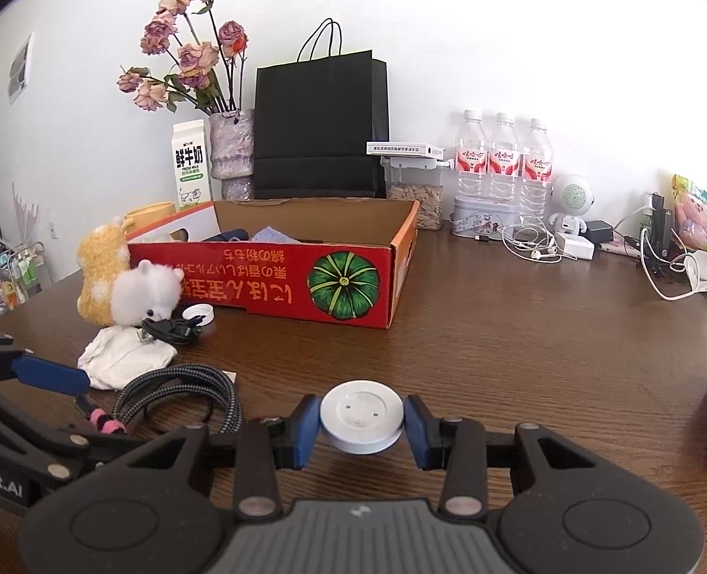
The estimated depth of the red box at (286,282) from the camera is 29.1 cm.
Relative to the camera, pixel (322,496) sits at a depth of 14.6 cm.
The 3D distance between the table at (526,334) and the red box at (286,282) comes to 21.2 cm.
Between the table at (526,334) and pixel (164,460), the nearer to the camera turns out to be pixel (164,460).
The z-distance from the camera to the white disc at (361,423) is 13.5 cm.
